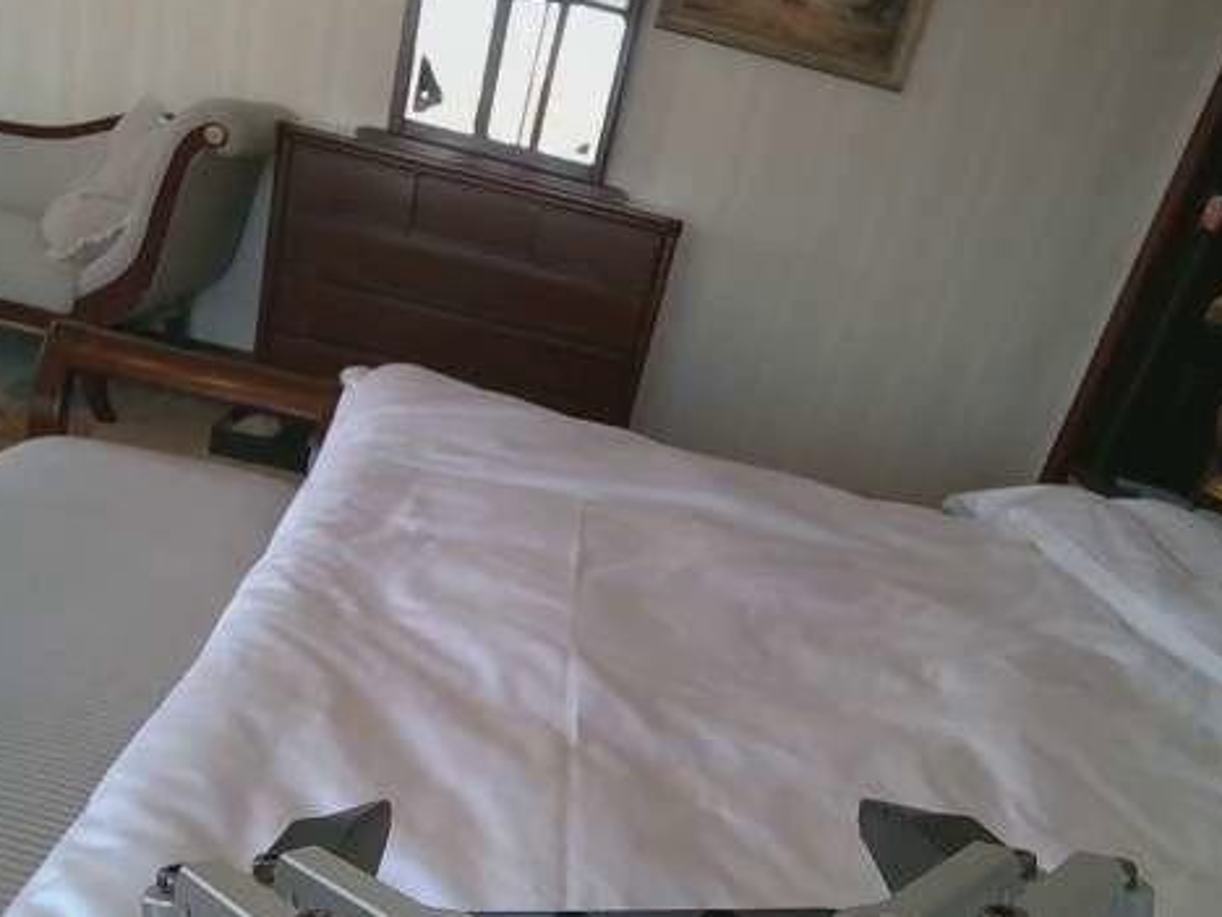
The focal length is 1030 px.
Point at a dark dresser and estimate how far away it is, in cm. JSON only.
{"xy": [518, 283], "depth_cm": 300.3}
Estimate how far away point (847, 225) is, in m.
3.393
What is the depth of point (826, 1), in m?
3.114
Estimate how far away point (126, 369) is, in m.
1.604
